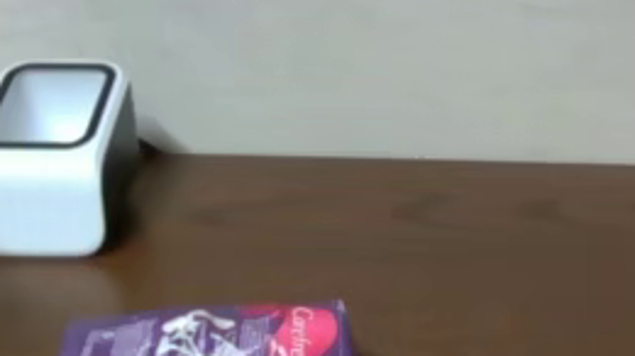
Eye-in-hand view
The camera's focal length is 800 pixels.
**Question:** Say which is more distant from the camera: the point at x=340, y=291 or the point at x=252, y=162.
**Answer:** the point at x=252, y=162

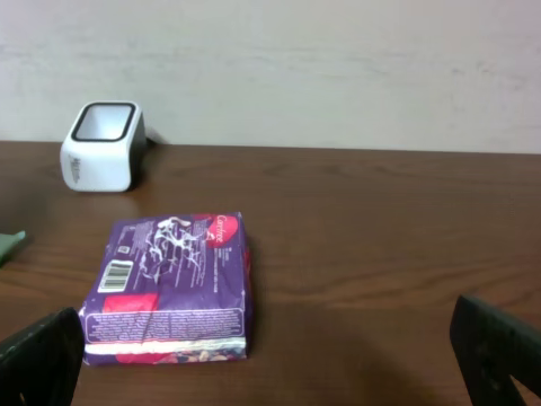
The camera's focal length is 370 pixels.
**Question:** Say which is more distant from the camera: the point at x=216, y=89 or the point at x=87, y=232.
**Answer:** the point at x=216, y=89

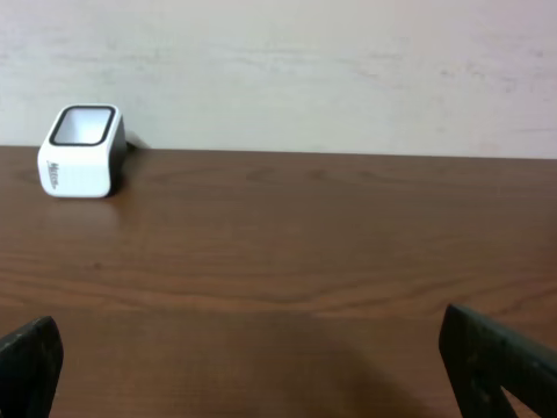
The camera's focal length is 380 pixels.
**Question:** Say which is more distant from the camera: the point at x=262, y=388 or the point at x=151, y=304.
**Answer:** the point at x=151, y=304

